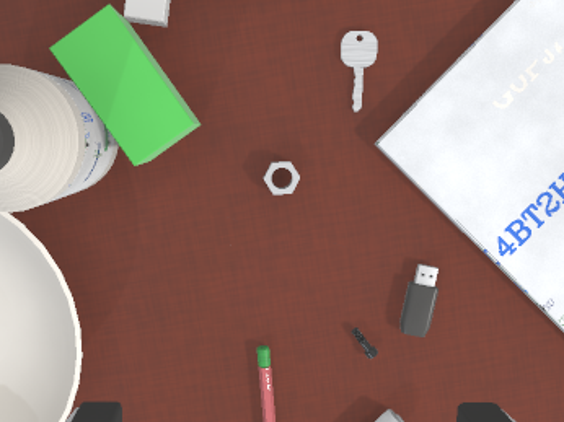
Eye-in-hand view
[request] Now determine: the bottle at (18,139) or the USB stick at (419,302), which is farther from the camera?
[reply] USB stick
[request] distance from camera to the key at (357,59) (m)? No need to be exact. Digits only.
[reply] 0.39
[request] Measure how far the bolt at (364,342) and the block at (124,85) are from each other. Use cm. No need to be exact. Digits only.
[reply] 21
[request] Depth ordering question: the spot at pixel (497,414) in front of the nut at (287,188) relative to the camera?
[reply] yes
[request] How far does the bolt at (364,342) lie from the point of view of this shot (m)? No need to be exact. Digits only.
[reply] 0.41
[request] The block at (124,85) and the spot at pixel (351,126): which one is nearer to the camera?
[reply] block at (124,85)
